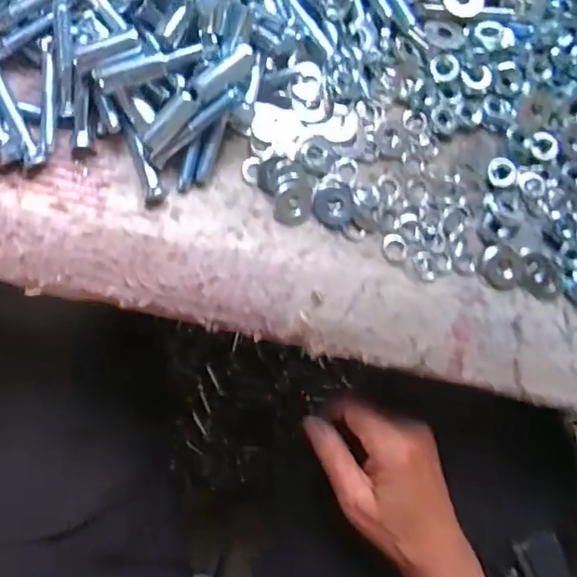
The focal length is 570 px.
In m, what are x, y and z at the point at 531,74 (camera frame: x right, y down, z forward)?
(0.142, -0.128, 0.328)

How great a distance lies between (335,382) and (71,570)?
46.4cm

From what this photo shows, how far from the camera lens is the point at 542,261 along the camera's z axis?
339 millimetres

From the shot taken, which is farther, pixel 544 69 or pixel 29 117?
pixel 544 69

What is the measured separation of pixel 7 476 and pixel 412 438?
0.258 metres

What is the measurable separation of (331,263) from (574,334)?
142 mm

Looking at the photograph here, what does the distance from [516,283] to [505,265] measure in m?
0.012

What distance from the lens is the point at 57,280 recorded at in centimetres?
28.5

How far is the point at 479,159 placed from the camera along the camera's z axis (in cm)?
33.4

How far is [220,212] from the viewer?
0.985 feet

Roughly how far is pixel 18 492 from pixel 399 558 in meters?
0.239

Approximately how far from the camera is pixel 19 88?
0.896ft

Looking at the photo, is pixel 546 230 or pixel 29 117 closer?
pixel 29 117

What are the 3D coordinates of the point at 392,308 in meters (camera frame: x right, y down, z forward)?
(0.055, 0.007, 0.316)

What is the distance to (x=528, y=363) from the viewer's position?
1.090ft

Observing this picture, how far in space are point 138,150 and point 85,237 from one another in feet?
0.176

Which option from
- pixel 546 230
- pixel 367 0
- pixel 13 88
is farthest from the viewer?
pixel 546 230

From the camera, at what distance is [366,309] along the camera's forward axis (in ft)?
1.026

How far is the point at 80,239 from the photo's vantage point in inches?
11.07

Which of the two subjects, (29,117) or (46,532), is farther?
(46,532)

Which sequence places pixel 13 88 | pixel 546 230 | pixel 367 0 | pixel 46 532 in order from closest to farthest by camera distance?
pixel 13 88
pixel 367 0
pixel 546 230
pixel 46 532

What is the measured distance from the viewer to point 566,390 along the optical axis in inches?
13.29

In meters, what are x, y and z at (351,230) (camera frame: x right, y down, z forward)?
(0.034, -0.035, 0.315)
